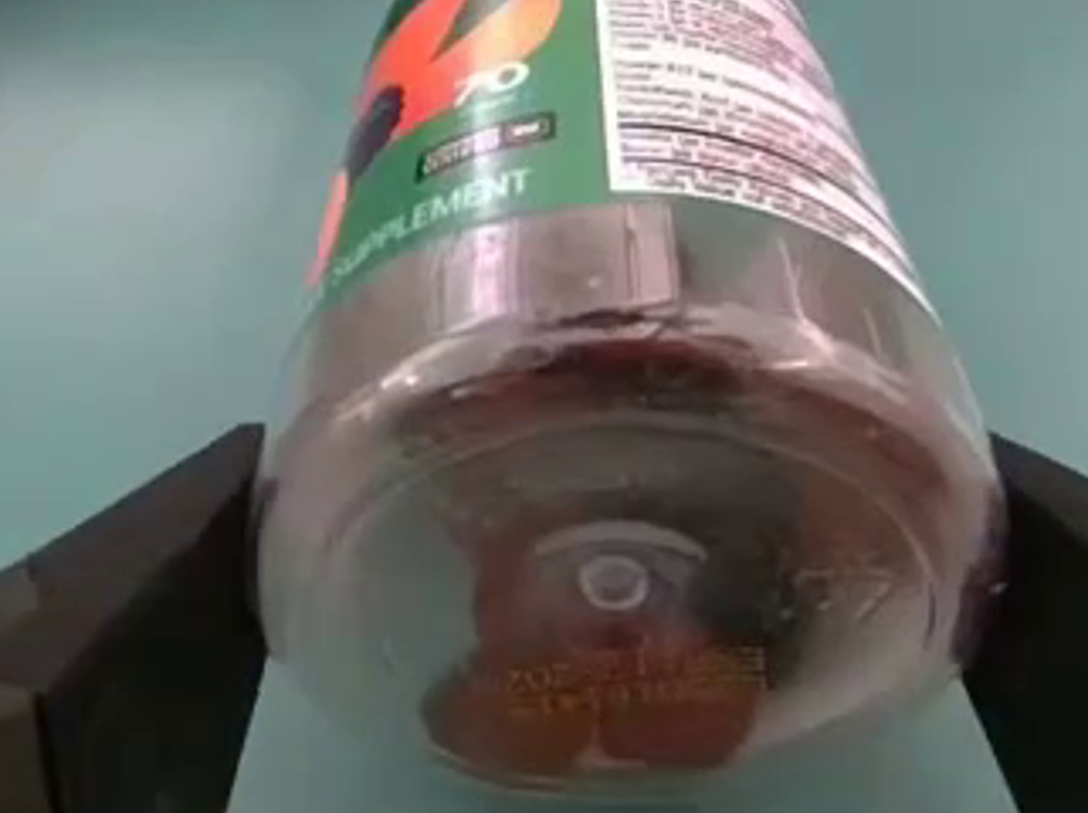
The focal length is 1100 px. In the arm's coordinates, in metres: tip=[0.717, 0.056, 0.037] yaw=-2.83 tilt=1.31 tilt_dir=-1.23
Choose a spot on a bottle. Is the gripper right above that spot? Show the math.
Bottle: pixel (628, 496)
Where the gripper would land: (590, 461)
Offset right in the picture: about 0.002 m
Offset up in the picture: about -0.025 m
Picture right, in the arm's axes = (cos(yaw), sin(yaw)) = (cos(-2.83), sin(-2.83)) = (-0.952, -0.307)
Picture up, in the arm's axes = (-sin(yaw), cos(yaw)) = (0.307, -0.952)
Move = offset right * picture right + offset up * picture up = 0.002 * (-0.952, -0.307) + (-0.025) * (0.307, -0.952) = (-0.010, 0.023) m
Target = tip + move = (0.717, 0.056) + (-0.010, 0.023) = (0.707, 0.079) m
Distance to move = sqrt((-0.010)^2 + 0.023^2) = 0.025 m
Lined up (within 0.02 m)? 0.025 >= 0.02, so no
